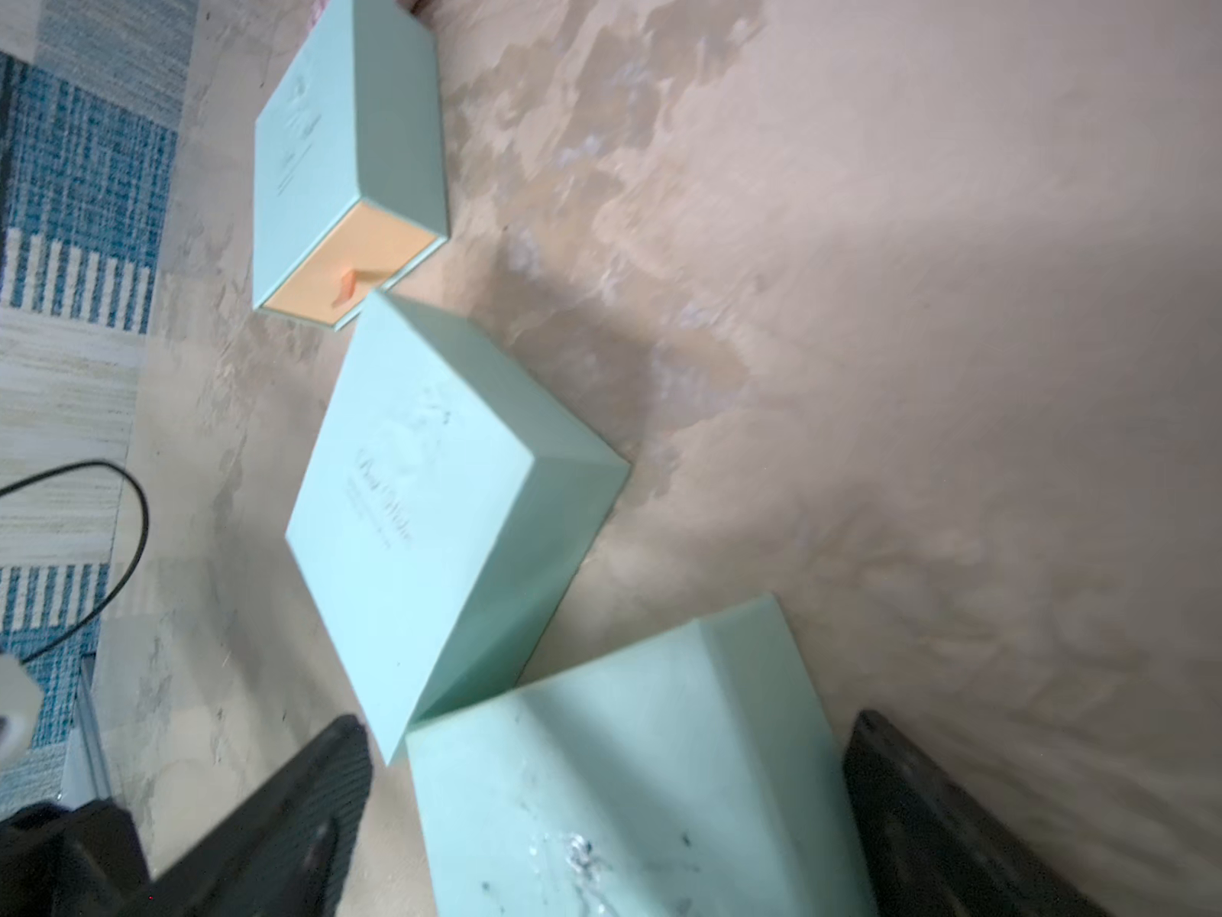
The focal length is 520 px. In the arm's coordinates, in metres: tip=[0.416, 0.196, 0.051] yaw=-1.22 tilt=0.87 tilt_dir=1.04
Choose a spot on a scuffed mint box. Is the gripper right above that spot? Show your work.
Scuffed mint box: pixel (671, 754)
Where the gripper would land: (606, 748)
Error right in the picture ≈ 0.015 m
Error up in the picture ≈ 0.002 m
Picture right, in the arm's axes = (cos(yaw), sin(yaw)) = (cos(-1.22), sin(-1.22)) = (0.344, -0.939)
Picture up, in the arm's axes = (-sin(yaw), cos(yaw)) = (0.939, 0.344)
Move = error right × picture right + error up × picture up = 0.015 × (0.344, -0.939) + 0.002 × (0.939, 0.344) = (0.007, -0.013) m
New position = tip + move = (0.416, 0.196) + (0.007, -0.013) = (0.423, 0.183) m
Distance to move = √(0.007² + (-0.013)²) = 0.015 m
Lined up (within 0.02 m)? 0.015 < 0.02, so yes
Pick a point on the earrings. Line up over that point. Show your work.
Earrings: pixel (578, 853)
Where the gripper would land: (606, 748)
Error right in the picture ≈ -0.006 m
Error up in the picture ≈ -0.018 m
Picture right, in the arm's axes = (cos(yaw), sin(yaw)) = (cos(-1.22), sin(-1.22)) = (0.344, -0.939)
Picture up, in the arm's axes = (-sin(yaw), cos(yaw)) = (0.939, 0.344)
Move = error right × picture right + error up × picture up = -0.006 × (0.344, -0.939) + (-0.018) × (0.939, 0.344) = (-0.019, -0.001) m
New position = tip + move = (0.416, 0.196) + (-0.019, -0.001) = (0.397, 0.195) m
Distance to move = √((-0.019)² + (-0.001)²) = 0.019 m
Lined up to begin with (within 0.02 m)? 0.019 < 0.02, so yes
